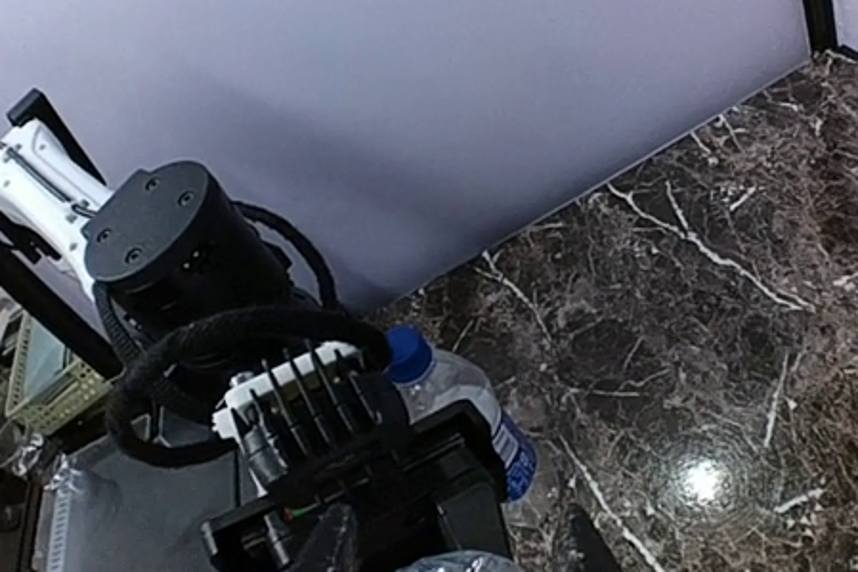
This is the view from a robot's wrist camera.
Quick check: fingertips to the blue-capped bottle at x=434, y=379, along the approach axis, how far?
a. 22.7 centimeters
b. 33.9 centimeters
a. 22.7 centimeters
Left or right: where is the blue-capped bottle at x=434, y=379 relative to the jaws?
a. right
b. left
b. left
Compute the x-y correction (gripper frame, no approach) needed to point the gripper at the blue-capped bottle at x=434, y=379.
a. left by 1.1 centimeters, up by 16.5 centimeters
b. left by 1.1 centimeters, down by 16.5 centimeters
b. left by 1.1 centimeters, down by 16.5 centimeters
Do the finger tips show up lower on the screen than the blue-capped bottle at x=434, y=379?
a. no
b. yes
b. yes
